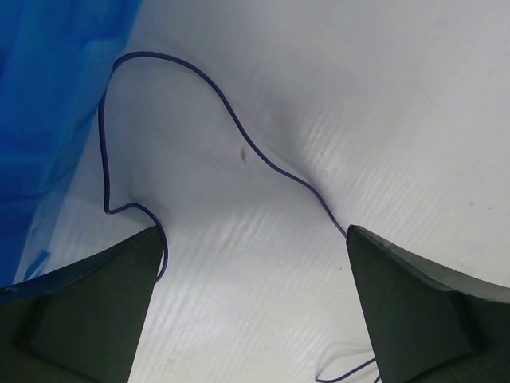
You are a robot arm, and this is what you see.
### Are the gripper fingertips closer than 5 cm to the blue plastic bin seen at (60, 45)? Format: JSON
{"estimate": false}

